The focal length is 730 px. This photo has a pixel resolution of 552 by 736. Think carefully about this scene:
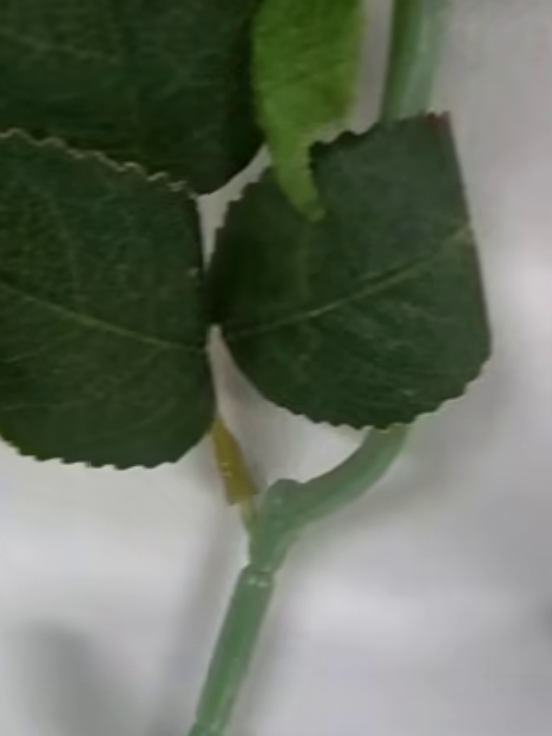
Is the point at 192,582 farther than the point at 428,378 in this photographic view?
Yes

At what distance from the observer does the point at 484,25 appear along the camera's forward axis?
8.5 centimetres

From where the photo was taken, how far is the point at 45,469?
0.115m

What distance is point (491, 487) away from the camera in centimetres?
10.4

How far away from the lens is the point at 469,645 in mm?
113

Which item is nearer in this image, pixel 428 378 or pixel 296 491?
pixel 428 378

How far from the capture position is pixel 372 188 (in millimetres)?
75

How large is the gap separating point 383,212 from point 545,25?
3.4 centimetres

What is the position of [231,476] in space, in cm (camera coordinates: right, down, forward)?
(-0.6, 1.6, 10.8)

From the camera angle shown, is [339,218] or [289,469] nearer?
[339,218]

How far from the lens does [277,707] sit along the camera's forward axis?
0.123 metres

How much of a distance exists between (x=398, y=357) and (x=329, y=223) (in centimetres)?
1.6

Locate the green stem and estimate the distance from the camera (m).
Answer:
[233, 670], 0.121 m

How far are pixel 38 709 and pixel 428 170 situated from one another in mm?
112

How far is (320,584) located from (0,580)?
53 millimetres

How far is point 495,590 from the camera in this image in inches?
4.31

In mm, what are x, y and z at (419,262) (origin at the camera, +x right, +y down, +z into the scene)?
(15, -11, 76)

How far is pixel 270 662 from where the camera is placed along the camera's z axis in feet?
0.394
